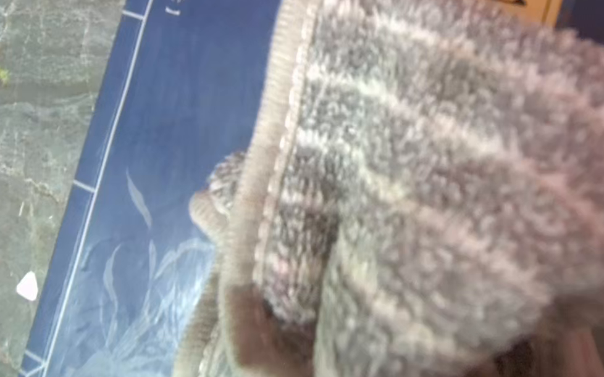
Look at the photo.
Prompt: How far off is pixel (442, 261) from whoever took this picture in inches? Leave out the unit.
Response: 2.3

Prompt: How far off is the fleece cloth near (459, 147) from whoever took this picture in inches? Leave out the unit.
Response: 2.3

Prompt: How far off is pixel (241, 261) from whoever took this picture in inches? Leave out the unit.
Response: 3.4

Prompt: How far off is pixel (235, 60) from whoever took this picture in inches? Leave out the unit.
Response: 4.5

